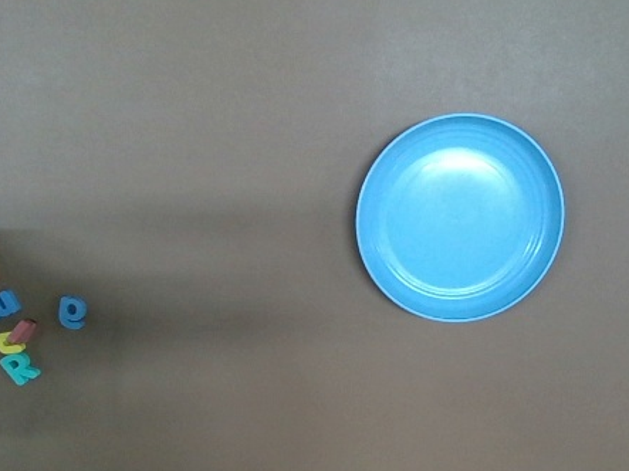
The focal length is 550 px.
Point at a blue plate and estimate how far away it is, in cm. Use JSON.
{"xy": [460, 202], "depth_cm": 53.3}
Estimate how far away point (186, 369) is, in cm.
58.1
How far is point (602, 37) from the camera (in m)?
0.495
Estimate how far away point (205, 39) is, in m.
0.487
